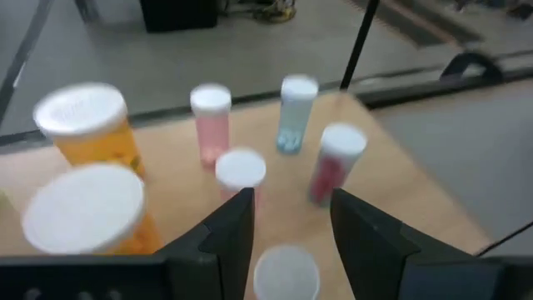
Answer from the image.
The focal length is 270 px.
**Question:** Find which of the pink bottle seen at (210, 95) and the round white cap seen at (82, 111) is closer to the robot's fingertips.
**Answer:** the pink bottle

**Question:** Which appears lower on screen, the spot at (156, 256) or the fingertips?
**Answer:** the spot at (156, 256)

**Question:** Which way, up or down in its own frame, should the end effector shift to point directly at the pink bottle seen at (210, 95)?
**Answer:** up

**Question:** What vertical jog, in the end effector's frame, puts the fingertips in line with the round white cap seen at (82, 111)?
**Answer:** 26 mm up

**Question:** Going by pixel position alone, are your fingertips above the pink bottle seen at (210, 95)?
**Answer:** no

